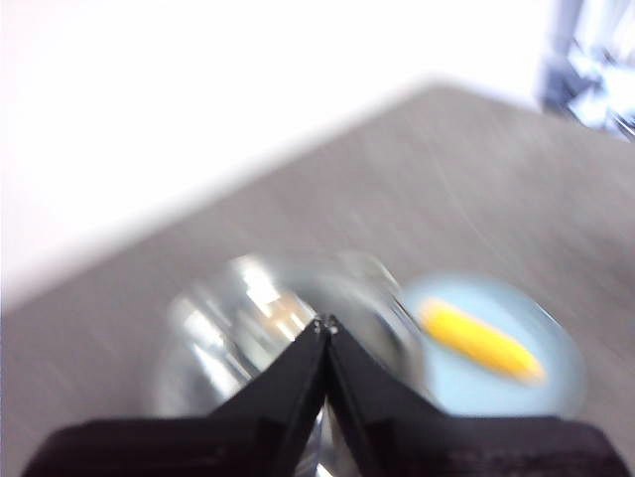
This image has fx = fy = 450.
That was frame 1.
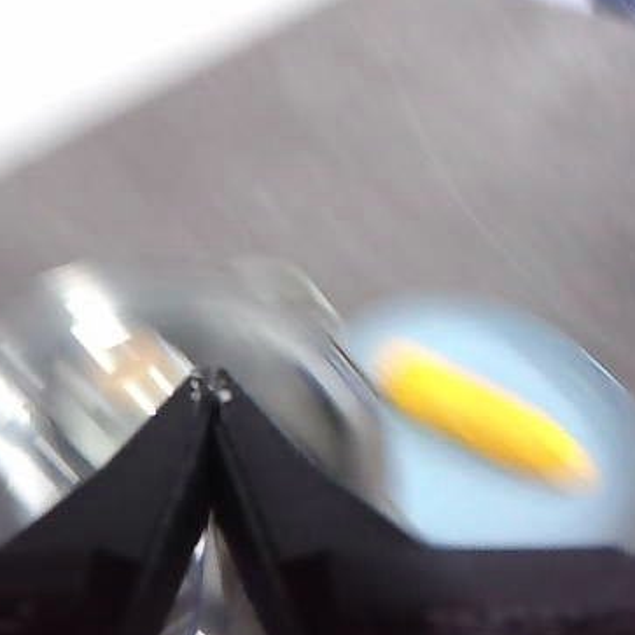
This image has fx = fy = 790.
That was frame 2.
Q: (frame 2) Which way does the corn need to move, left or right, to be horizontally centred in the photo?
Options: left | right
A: left
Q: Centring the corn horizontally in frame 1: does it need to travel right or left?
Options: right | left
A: left
